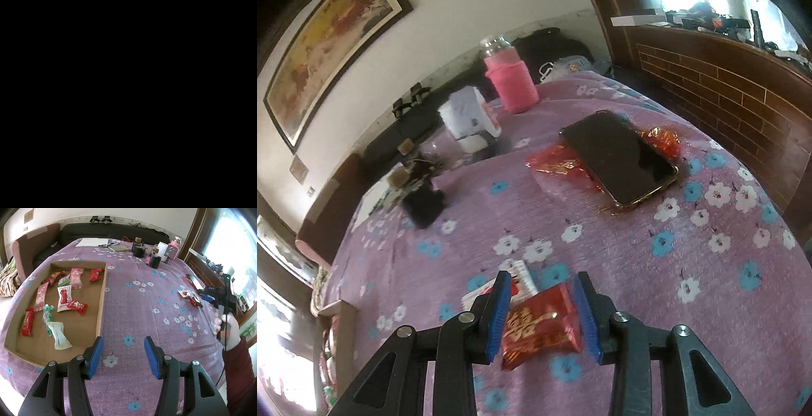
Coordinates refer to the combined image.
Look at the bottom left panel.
Measured from the camera, the farther of the spot at pixel 45,358 and the shallow cardboard tray at 102,291 is the shallow cardboard tray at 102,291.
From the camera's viewpoint, the closer of the spot at pixel 95,282 and the notebook at 119,248 is the spot at pixel 95,282.
The Euclidean distance from the shallow cardboard tray at 102,291 to the notebook at 119,248 measures 40.4 cm.
Taking depth into account, the spot at pixel 156,252 and the spot at pixel 45,358 are 49.9 cm apart.
The photo places the spot at pixel 93,328 at a depth of 18.0 cm.
The spot at pixel 187,360 appears at a camera distance of 17.4 cm.
The z-distance from the camera to the spot at pixel 198,300 is 30.0 cm.
